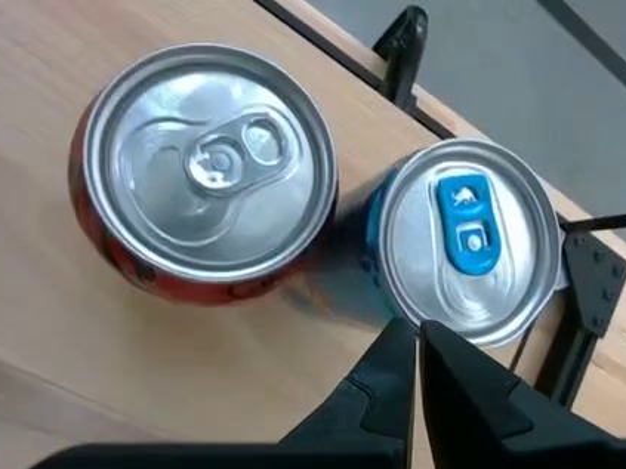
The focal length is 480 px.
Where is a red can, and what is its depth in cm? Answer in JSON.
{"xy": [203, 167], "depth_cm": 10.6}
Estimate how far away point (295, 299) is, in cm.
23.6
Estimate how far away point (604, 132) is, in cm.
146.9
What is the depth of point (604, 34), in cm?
149.8
